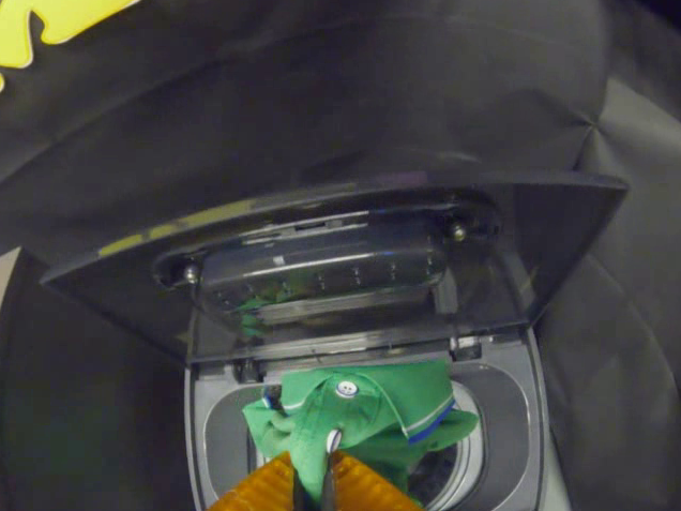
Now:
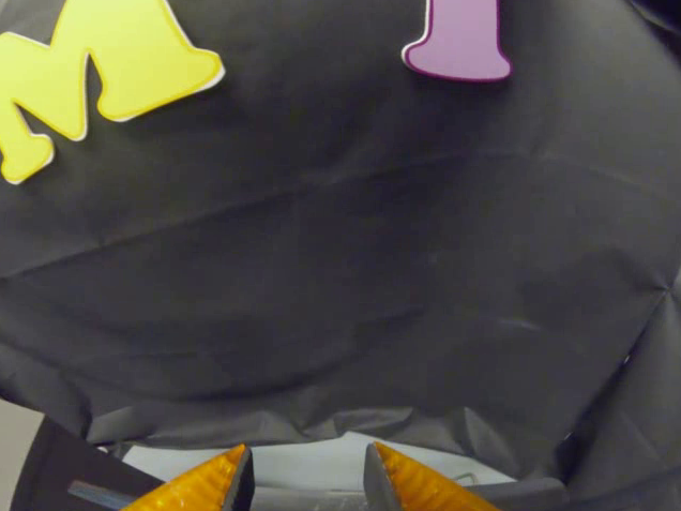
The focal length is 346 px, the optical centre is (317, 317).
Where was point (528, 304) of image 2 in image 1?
[460, 141]
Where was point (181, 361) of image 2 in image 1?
hidden
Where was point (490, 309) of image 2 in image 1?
[425, 147]
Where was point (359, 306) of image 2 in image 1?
[298, 153]
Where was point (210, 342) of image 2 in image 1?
[167, 212]
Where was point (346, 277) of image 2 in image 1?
[280, 127]
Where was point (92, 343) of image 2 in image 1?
[61, 245]
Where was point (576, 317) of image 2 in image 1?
[509, 152]
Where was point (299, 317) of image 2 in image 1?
[244, 171]
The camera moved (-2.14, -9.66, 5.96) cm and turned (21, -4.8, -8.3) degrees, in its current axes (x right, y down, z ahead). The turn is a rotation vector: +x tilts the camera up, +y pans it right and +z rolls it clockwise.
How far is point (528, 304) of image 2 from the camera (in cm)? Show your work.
Match in image 1: (460, 141)
Lens distortion: too large to triangulate
Depth ≈ 52.1 cm
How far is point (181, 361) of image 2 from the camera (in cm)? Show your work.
Match in image 1: hidden, so can't triangulate
Depth ≈ 72.3 cm
